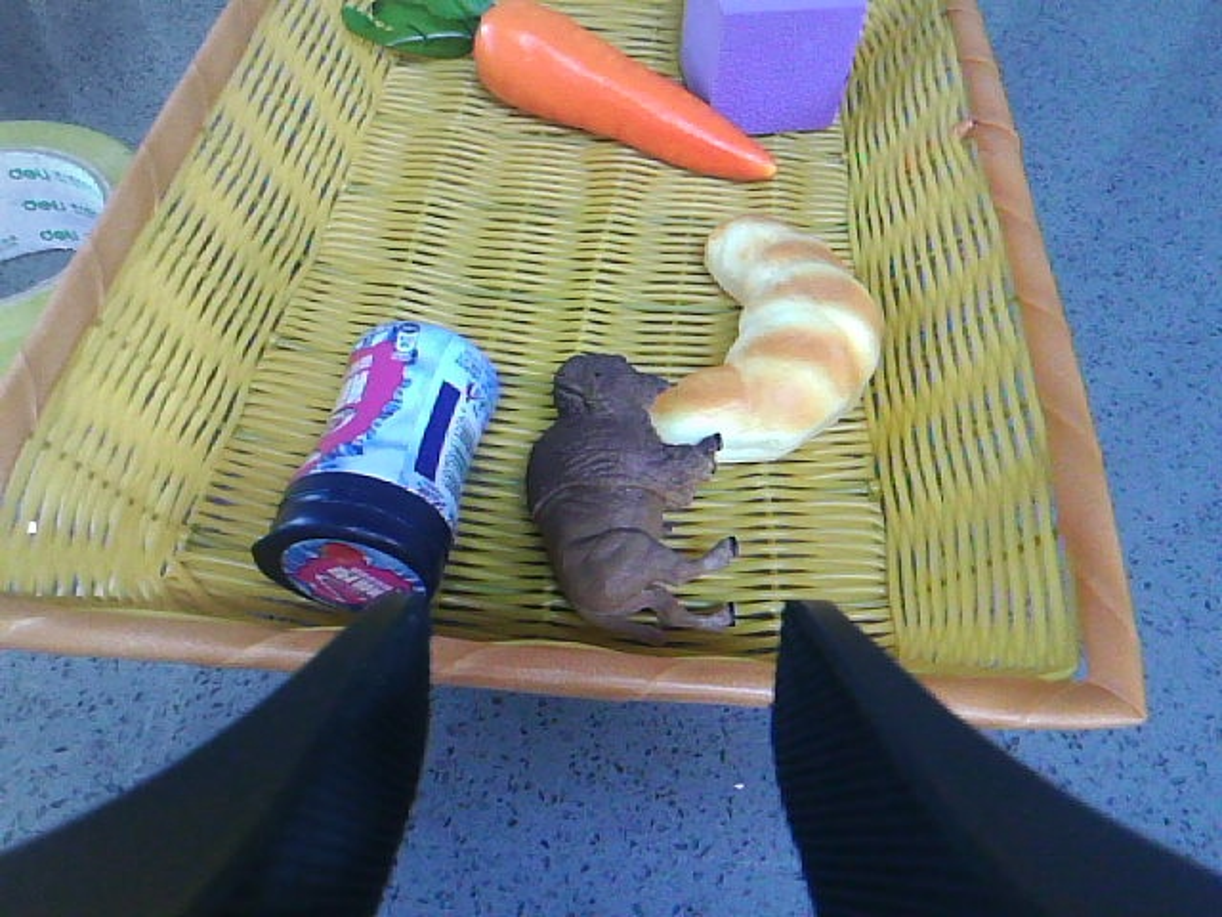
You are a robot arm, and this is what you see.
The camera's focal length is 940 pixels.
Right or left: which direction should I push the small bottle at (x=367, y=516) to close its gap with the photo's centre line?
right
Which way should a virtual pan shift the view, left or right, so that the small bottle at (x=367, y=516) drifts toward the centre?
left
